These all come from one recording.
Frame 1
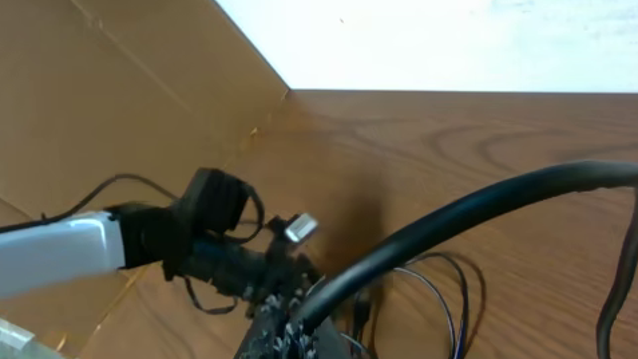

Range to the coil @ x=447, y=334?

about 18.6 inches

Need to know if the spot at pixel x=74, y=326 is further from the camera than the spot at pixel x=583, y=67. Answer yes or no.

yes

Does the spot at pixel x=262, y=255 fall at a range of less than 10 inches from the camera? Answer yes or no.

no

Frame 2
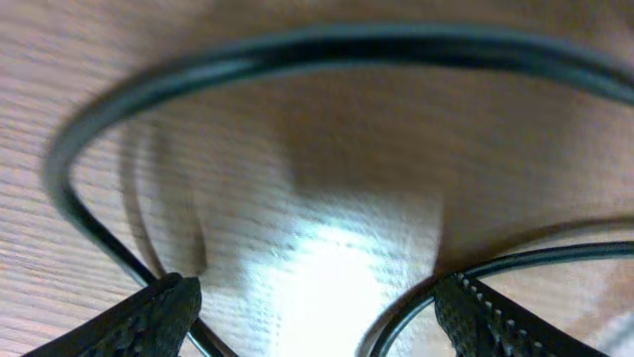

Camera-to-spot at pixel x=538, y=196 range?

about 3.5 inches

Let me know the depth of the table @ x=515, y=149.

about 3.3 inches

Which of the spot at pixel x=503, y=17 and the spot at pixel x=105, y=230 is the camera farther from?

the spot at pixel x=105, y=230

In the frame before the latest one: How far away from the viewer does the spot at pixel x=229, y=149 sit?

about 41.5 inches

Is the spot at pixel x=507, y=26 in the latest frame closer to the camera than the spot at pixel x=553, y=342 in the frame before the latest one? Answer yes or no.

yes

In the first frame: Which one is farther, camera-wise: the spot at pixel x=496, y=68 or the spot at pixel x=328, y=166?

the spot at pixel x=328, y=166

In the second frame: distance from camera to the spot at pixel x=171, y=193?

about 3.6 inches

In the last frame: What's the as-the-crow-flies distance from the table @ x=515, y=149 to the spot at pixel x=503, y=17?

about 1.3 inches

